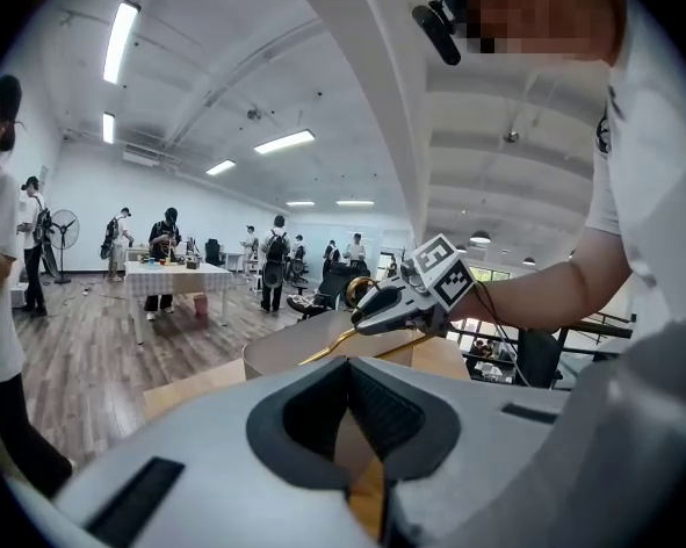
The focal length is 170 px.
Question: What's nearer the camera in this picture, the container at pixel <298, 348> or the spot at pixel <445, 366>?
Answer: The container at pixel <298, 348>, by the look of it.

Question: Which is closer to the camera if you compare the spot at pixel <302, 122> and the spot at pixel <396, 230>?
Answer: I'd say the spot at pixel <302, 122>.

Question: What's the distance to the spot at pixel <380, 157> from the camera position? I need it in metres.
Answer: I'd estimate 3.56 metres.

Question: Taking depth into account, what's the distance between the container at pixel <298, 348> and the spot at pixel <385, 301>? I need it in metres.
Answer: Close to 0.25 metres.

